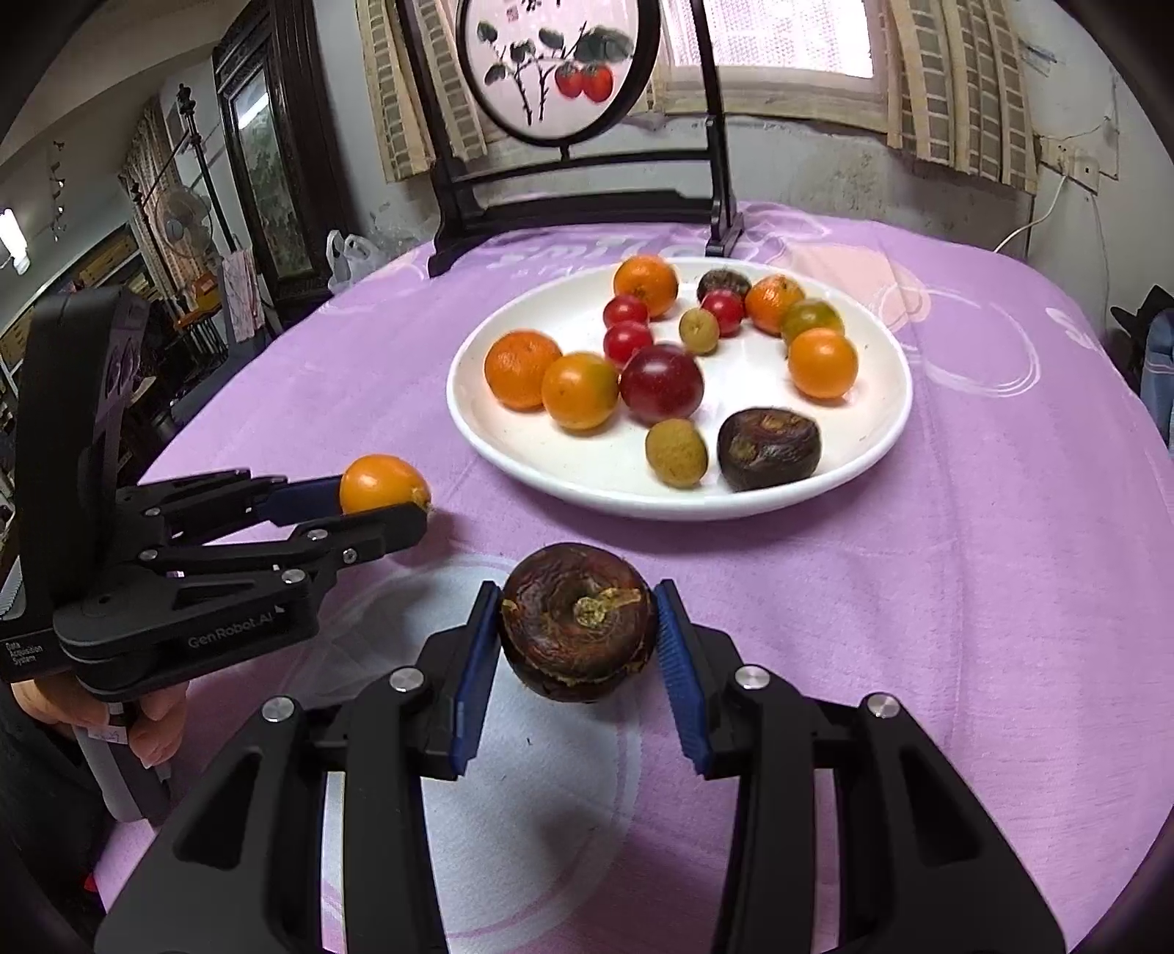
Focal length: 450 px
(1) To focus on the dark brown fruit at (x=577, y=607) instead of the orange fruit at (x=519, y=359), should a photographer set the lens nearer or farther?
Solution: nearer
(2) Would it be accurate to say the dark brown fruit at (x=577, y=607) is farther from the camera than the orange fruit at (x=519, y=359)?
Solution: no
